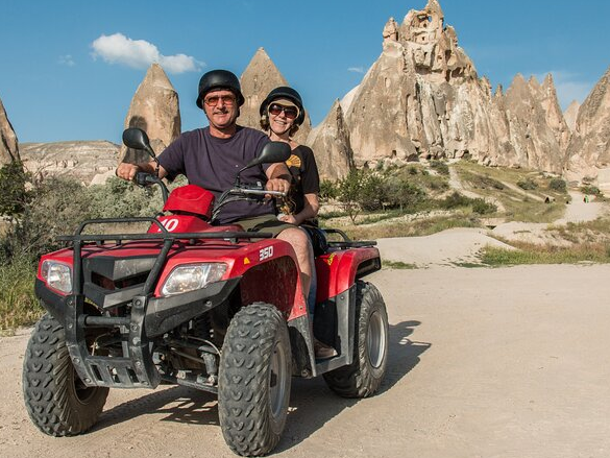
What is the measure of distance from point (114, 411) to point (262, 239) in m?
1.70

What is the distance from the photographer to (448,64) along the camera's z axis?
78.8 metres

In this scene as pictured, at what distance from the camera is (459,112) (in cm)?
7791

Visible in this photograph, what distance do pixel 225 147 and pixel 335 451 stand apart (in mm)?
2089

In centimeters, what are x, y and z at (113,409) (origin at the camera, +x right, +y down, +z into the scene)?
(-131, 123, 455)

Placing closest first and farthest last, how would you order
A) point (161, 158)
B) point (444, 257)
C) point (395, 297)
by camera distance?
point (161, 158) → point (395, 297) → point (444, 257)

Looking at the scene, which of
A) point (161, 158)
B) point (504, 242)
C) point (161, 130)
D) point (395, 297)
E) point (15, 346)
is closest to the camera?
point (161, 158)

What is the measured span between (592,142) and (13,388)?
79.8 m

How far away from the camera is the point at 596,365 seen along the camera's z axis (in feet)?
18.8

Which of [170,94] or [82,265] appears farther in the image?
[170,94]

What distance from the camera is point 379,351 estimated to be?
17.8ft

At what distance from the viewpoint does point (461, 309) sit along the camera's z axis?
964cm

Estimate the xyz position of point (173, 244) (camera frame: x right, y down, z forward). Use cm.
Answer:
(-71, 8, 361)

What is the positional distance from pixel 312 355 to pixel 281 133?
7.69 ft

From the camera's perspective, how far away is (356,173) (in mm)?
47334

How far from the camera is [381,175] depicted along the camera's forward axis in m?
59.5

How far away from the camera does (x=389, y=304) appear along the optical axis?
10473 millimetres

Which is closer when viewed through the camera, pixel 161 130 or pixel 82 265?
pixel 82 265

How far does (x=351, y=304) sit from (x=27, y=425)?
226 cm

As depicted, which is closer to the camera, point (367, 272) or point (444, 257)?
point (367, 272)

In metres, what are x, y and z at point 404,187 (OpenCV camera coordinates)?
(7.23, -3.05, 48.43)

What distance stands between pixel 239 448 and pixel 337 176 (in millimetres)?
52561

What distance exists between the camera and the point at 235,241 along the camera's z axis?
3560 millimetres
